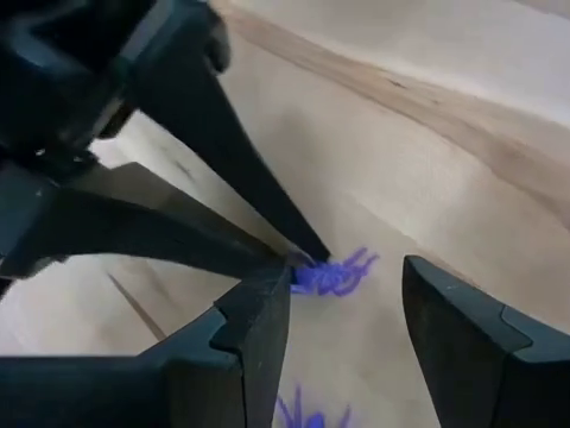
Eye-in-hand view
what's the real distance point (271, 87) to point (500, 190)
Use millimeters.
~98 mm
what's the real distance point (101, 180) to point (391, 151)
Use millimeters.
~90 mm
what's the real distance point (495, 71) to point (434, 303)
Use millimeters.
~86 mm
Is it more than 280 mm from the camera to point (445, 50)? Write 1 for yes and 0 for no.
0
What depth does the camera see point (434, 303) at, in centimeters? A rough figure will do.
~8 cm
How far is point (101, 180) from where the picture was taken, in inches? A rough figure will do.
~4 in
